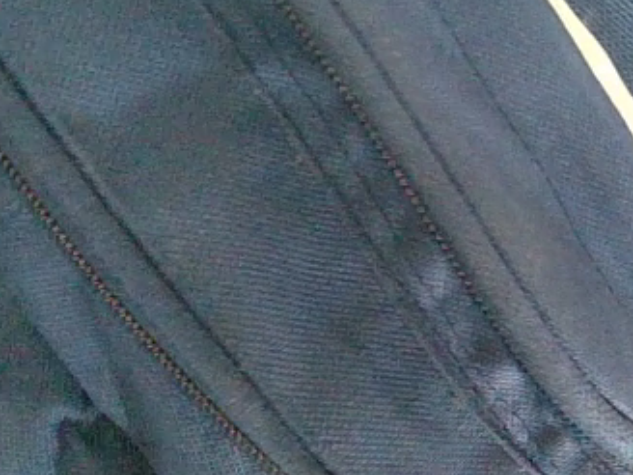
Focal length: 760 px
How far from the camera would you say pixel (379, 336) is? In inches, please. 4.9 inches from the camera.
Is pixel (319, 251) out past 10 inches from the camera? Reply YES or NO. NO.
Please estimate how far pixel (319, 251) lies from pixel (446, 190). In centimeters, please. My estimate is 2.3 centimeters.
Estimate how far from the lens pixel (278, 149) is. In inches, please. Close to 5.0 inches.
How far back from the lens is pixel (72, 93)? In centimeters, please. That's 12.5 centimeters.
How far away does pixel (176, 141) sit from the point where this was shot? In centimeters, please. Approximately 12.6 centimeters.
